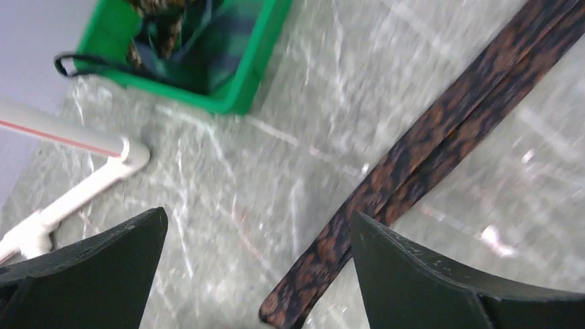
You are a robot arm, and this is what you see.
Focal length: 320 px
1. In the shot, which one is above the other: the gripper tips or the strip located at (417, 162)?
The strip located at (417, 162)
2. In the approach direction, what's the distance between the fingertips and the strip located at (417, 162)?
125 mm
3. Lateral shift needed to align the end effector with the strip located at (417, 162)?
Right 146 mm
